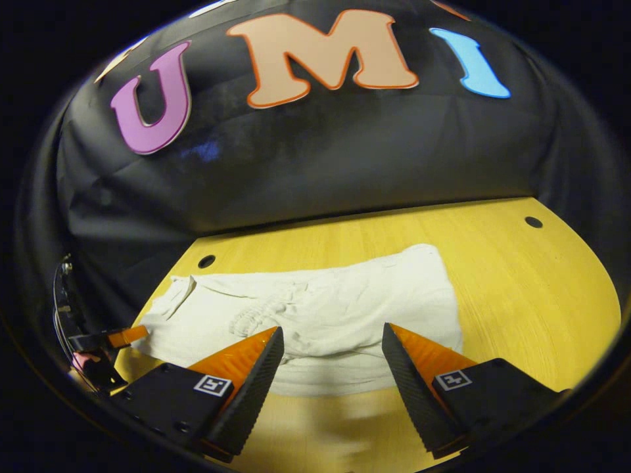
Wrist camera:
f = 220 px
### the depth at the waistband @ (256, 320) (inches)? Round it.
13 inches

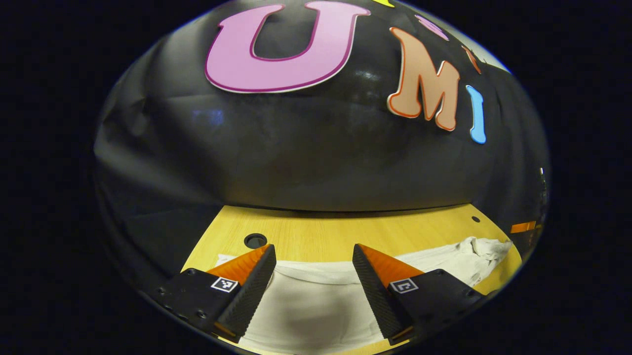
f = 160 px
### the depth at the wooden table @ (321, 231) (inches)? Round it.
15 inches

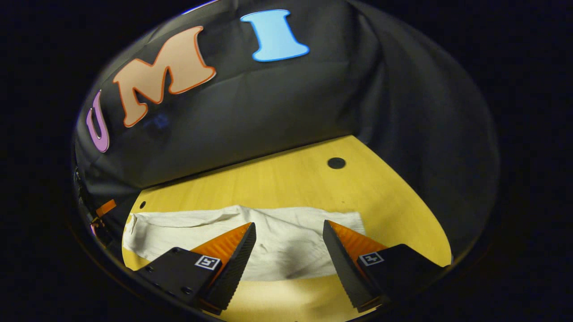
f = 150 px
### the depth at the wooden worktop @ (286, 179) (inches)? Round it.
15 inches

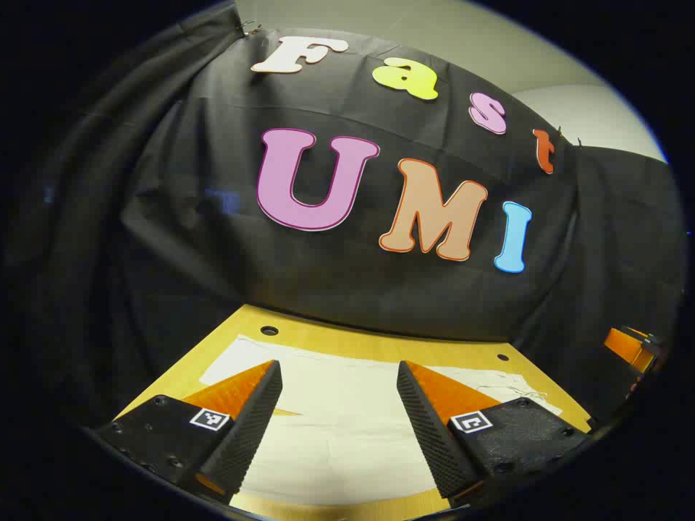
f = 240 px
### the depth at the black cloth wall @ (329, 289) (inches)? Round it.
24 inches

